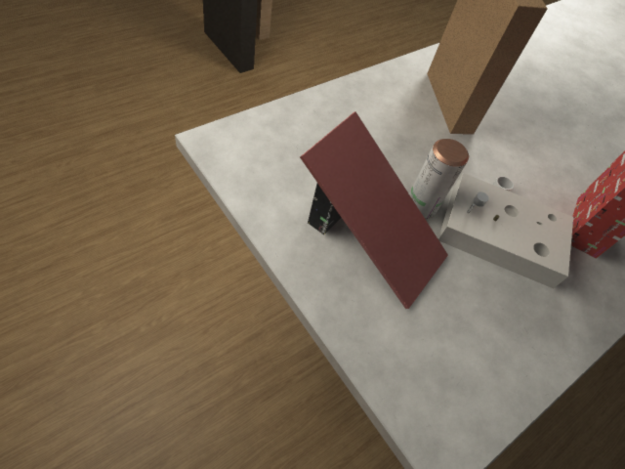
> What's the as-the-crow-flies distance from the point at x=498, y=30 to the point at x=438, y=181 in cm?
approximately 26 centimeters
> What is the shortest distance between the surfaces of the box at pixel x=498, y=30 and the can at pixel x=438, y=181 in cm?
approximately 17 centimeters
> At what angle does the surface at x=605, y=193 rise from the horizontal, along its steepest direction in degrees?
approximately 90 deg
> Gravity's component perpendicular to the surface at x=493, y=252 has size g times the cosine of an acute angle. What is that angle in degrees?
approximately 90 deg
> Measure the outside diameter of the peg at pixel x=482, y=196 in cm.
approximately 2 centimeters
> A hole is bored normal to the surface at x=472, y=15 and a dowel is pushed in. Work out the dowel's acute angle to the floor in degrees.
approximately 0 deg
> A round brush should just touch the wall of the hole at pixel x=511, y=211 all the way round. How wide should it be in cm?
approximately 2 centimeters
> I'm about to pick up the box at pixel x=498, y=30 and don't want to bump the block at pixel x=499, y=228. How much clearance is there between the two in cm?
approximately 13 centimeters
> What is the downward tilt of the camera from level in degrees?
approximately 55 deg
